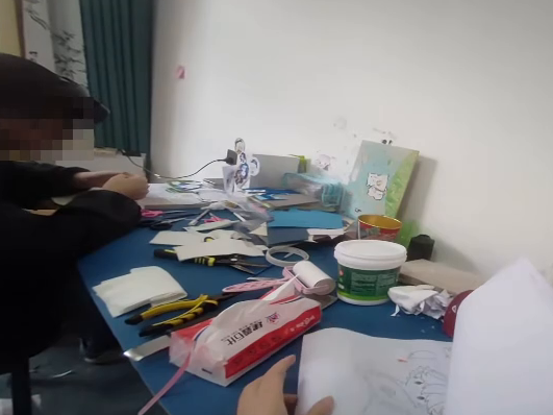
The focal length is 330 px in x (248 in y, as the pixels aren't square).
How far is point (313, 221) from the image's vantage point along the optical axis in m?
0.904

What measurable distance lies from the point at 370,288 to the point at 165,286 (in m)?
0.321

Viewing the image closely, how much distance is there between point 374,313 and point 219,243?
1.335ft

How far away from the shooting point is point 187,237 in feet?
2.826

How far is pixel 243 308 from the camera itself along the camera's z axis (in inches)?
17.47

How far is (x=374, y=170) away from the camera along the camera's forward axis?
925 mm

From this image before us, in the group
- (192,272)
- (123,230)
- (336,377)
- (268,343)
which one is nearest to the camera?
(336,377)

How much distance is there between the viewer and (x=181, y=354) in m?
0.449

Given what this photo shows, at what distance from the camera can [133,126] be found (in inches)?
97.53

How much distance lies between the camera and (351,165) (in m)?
1.024

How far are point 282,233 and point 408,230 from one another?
32.2 centimetres

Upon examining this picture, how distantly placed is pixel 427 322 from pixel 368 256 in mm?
174

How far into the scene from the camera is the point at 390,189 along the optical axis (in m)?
0.860

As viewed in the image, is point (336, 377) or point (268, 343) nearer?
point (336, 377)

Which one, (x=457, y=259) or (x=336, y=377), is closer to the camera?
(x=336, y=377)

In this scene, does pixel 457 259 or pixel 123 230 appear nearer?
pixel 457 259

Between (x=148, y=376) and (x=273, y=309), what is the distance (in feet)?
0.508

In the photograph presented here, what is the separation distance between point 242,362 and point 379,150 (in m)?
0.735

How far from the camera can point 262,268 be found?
729 mm

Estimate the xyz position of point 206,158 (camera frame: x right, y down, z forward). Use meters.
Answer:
(-0.295, -0.310, 1.851)

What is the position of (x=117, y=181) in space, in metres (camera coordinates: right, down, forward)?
(-0.335, -0.081, 0.987)

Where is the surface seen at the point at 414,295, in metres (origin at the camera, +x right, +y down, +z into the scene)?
(0.213, 0.191, 0.500)

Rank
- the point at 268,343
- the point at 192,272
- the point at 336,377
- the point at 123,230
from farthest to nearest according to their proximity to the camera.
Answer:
the point at 123,230, the point at 192,272, the point at 268,343, the point at 336,377
